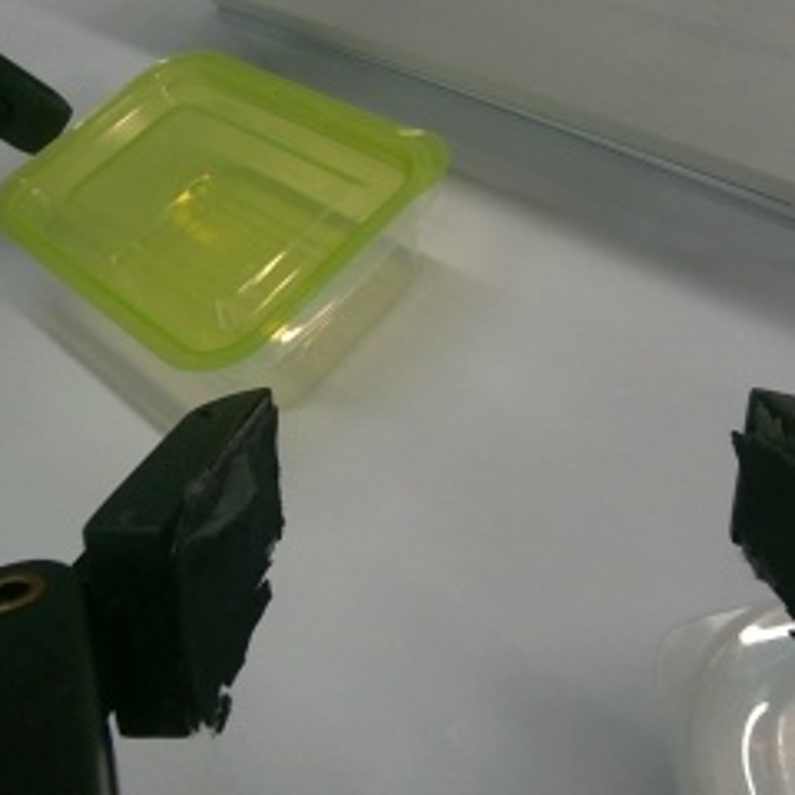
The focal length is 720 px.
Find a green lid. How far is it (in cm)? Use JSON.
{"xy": [207, 200], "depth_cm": 26.2}
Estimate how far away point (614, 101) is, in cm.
28.4
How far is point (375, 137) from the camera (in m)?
0.244
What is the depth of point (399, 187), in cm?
23.1
